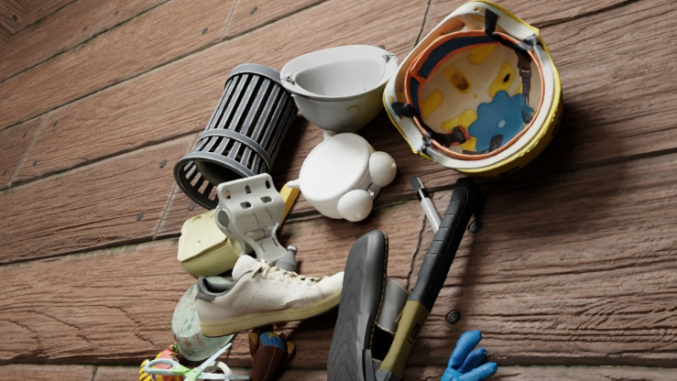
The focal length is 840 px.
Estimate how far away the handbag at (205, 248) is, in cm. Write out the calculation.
Opposite edges: (209, 210), (209, 276)
Physical span across the line of sight ≈ 11.0 cm
Apparent span = 276 - 210 = 66 px
Distance from the camera = focal length * physical span / apparent span = 840 * 11.0 / 66 = 140.0 cm
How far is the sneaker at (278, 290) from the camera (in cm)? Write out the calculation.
Opposite edges: (194, 304), (344, 274)
Physical span across the line of sight ≈ 21.5 cm
Apparent span = sqrt((344 - 194)^2 + (304 - 274)^2) = 153 px
Distance from the camera = focal length * physical span / apparent span = 840 * 21.5 / 153 = 118.0 cm
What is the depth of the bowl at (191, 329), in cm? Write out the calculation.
Opposite edges: (181, 297), (220, 349)
Physical span across the line of sight ≈ 10.6 cm
Apparent span = sqrt((220 - 181)^2 + (349 - 297)^2) = 65 px
Distance from the camera = focal length * physical span / apparent span = 840 * 10.6 / 65 = 137.0 cm
